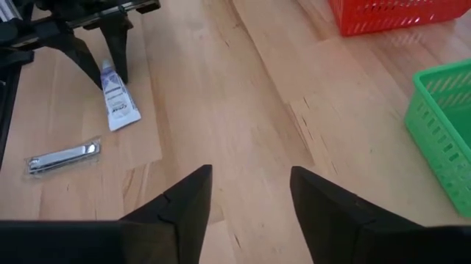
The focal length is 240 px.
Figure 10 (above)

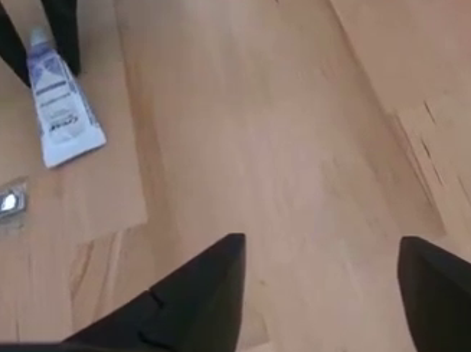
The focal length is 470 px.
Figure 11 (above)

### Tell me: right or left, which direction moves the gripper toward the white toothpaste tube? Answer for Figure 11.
Left

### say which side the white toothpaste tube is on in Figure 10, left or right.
Left

